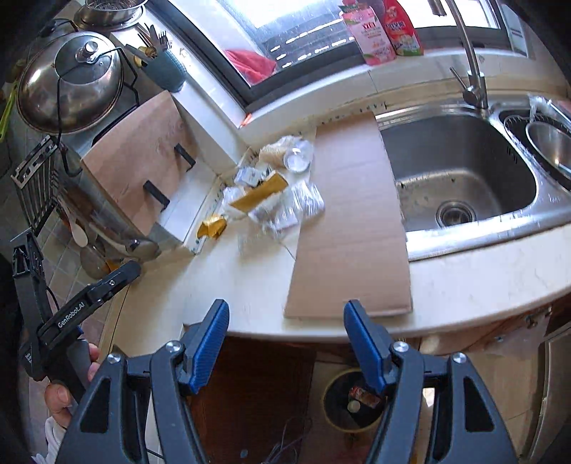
Looking through the camera, pixel (136, 191) is about 361 mm away.
Looking through the camera, pixel (358, 268) is about 261 mm away.
Looking through the camera, pixel (442, 238) is about 222 mm away.
Looking through the camera, pixel (312, 100) is about 500 mm away.
